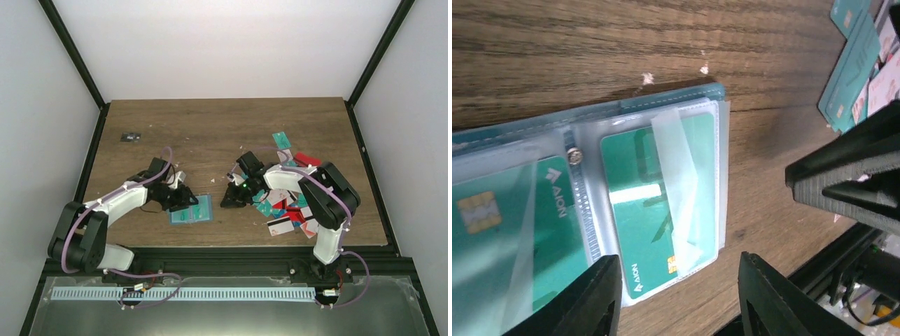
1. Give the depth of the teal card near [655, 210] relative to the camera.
12.5 cm
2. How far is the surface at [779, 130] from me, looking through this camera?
19.2 cm
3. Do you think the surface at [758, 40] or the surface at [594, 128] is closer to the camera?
the surface at [594, 128]
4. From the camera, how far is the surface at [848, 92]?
24.1 cm
